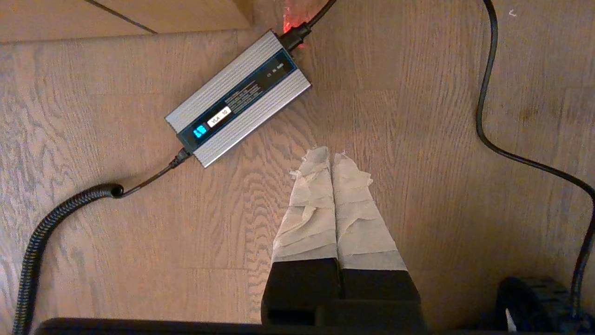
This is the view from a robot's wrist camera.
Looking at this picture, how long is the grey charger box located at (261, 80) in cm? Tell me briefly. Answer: About 20.9 centimeters, I think.
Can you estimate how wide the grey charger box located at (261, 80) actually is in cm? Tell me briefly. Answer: roughly 9.7 centimeters
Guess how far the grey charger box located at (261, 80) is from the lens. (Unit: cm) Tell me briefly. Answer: Depth: 44.7 centimeters.
